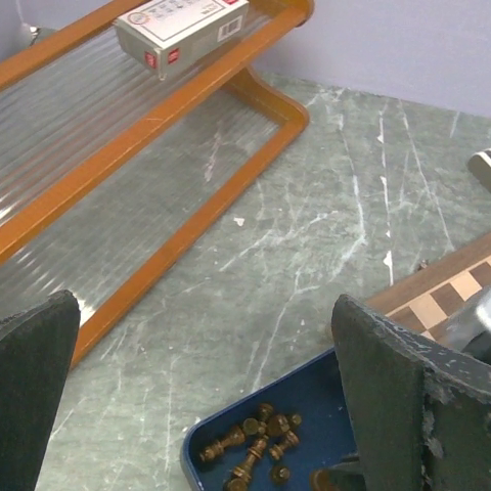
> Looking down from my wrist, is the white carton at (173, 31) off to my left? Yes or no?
yes
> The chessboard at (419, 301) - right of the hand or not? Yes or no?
yes
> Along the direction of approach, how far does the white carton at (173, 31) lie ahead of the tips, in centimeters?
Roughly 29.2 cm ahead of the tips.
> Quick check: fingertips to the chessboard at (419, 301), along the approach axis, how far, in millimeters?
Roughly 169 mm ahead of the tips.
